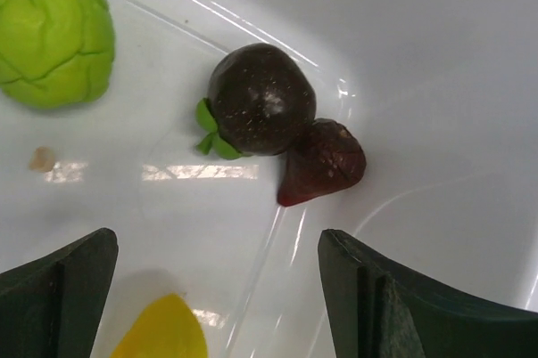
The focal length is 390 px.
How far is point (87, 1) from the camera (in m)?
0.175
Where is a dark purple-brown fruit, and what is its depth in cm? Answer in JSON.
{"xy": [261, 96], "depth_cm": 20.1}
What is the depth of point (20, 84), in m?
0.173
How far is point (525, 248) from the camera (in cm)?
15.2
